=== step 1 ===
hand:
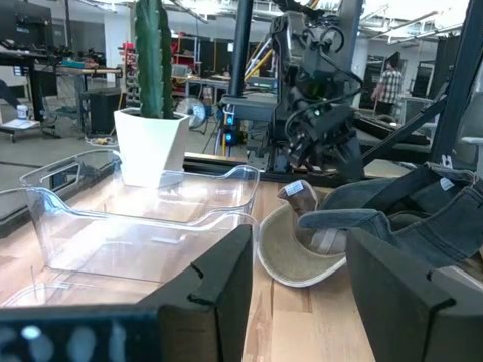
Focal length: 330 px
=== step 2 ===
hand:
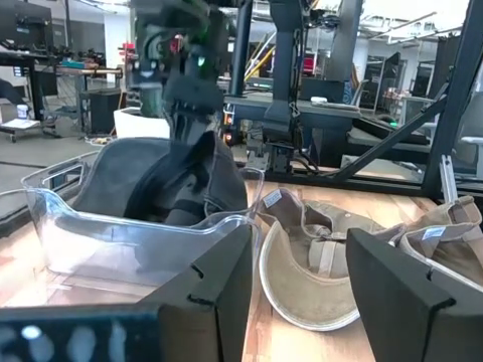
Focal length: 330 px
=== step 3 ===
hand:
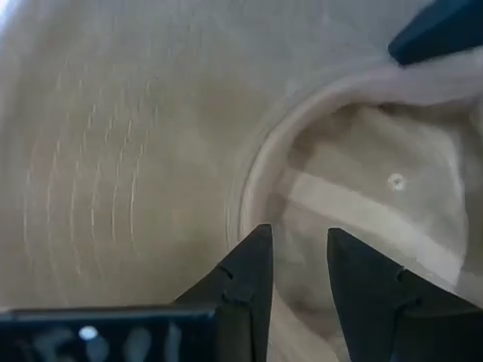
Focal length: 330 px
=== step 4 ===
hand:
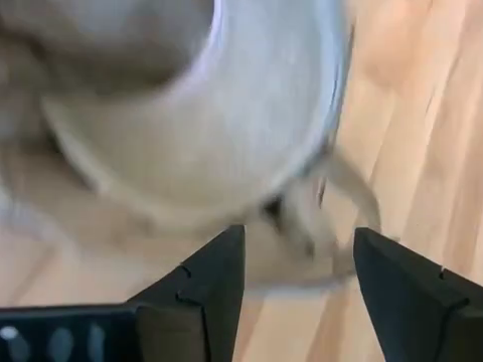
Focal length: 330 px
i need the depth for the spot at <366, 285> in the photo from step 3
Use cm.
Somewhere near 7.1 centimeters.
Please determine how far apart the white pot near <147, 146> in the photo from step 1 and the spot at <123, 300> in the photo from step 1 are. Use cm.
About 28.5 centimeters, straight-line.
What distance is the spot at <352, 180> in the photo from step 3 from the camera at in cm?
Its depth is about 15.6 centimeters.
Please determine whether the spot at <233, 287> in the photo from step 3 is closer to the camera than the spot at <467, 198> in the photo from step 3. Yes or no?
yes
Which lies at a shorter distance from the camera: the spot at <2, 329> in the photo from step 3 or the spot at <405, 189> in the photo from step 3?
Pretty sure it's the spot at <2, 329> in the photo from step 3.
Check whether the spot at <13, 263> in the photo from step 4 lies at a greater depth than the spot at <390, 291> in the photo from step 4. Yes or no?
yes
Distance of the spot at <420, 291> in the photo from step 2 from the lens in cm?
Around 6.2 centimeters.
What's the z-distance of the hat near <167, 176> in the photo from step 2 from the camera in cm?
I'd estimate 40.2 centimeters.
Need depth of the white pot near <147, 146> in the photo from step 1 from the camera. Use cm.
56.6 centimeters, roughly.
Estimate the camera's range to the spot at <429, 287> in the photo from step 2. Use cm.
Depth: 6.3 centimeters.
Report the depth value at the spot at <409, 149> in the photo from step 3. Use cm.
15.4 centimeters.
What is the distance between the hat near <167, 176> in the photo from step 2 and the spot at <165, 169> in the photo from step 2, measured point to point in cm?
Approximately 0.9 centimeters.
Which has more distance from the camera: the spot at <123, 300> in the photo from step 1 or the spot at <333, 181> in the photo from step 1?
Probably the spot at <333, 181> in the photo from step 1.
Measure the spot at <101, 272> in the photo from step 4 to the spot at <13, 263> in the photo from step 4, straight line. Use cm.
I'd say 5.0 centimeters.
